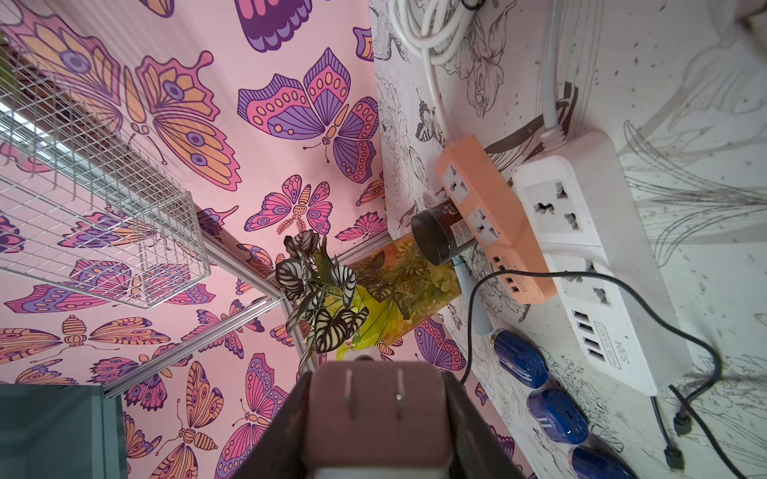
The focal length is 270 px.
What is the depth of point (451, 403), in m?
0.079
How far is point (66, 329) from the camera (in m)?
0.567
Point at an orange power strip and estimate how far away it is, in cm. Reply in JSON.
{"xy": [483, 196], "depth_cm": 24.9}
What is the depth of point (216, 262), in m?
0.571
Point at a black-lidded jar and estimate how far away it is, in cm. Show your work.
Location: (443, 235)
Edge pixels: (426, 209), (454, 255)
Size in the image = sqrt((454 - 426)^2 + (255 - 209)^2) = 54 px
True size: about 6.4 cm
Distance from the camera = focal length * true size / size in the image = 270 * 6.4 / 54 = 32.0 cm
